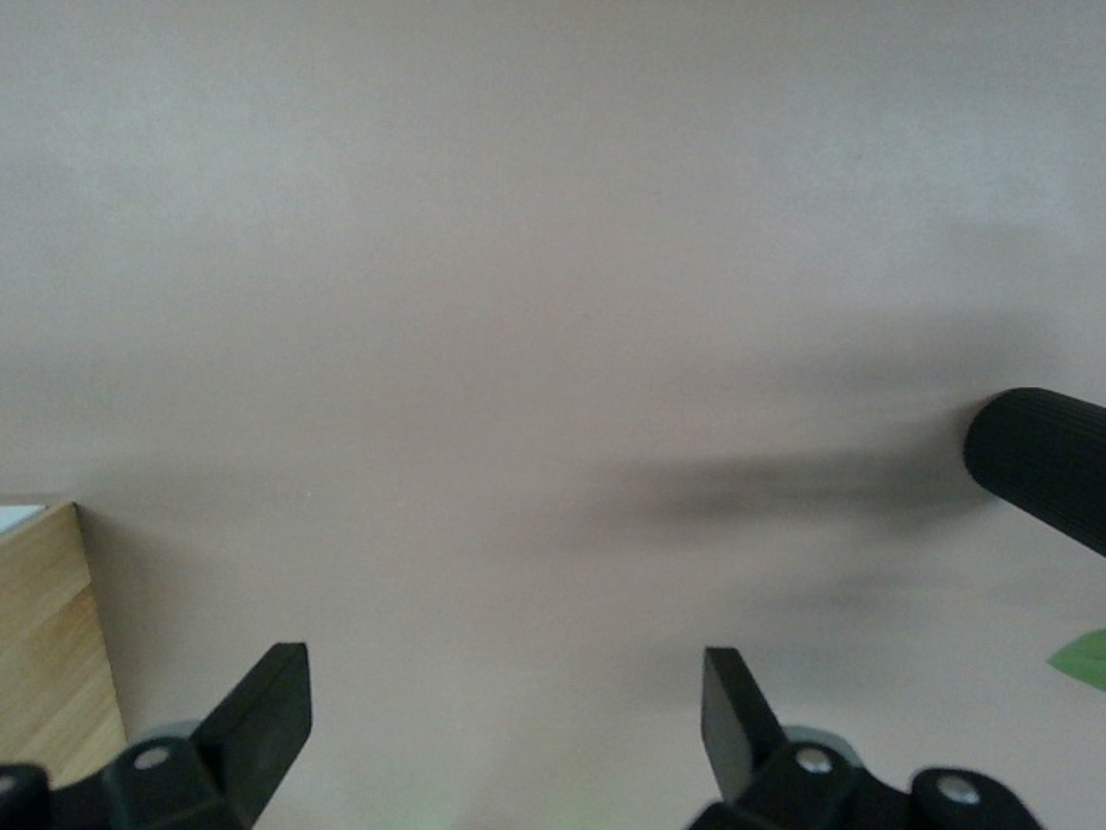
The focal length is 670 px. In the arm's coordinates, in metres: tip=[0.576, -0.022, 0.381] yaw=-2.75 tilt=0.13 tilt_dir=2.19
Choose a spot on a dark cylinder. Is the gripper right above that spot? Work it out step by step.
Dark cylinder: at (1034, 445)
Going straight down, the gripper lands at: (524, 385)
Offset right in the picture ≈ 0.349 m
Offset up in the picture ≈ -0.033 m
Picture right, in the arm's axes = (cos(yaw), sin(yaw)) = (cos(-2.75), sin(-2.75)) = (-0.924, -0.382)
Picture up, in the arm's axes = (-sin(yaw), cos(yaw)) = (0.382, -0.924)
Move = offset right × picture right + offset up × picture up = 0.349 × (-0.924, -0.382) + (-0.033) × (0.382, -0.924) = (-0.335, -0.103) m
New position = tip + move = (0.576, -0.022) + (-0.335, -0.103) = (0.241, -0.125) m
Distance to move = √((-0.335)² + (-0.103)²) = 0.350 m
Lined up (within 0.02 m)? 0.350 ≥ 0.02, so no
